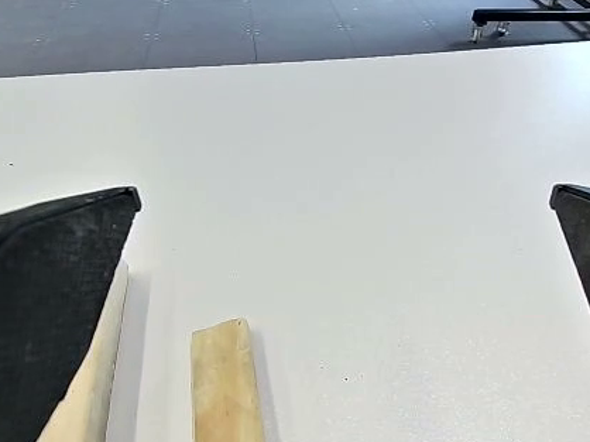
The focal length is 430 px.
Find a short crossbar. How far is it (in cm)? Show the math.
Location: (230, 411)
Edges: (193, 409), (259, 406)
Span in the image = sqrt((259 - 193)^2 + (409 - 406)^2) = 66 px
Real span: about 2.7 cm
Depth = focal length * real span / span in the image = 430 * 2.7 / 66 = 17.6 cm
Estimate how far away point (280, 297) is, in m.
0.223
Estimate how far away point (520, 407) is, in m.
0.186
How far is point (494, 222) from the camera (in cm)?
26.8
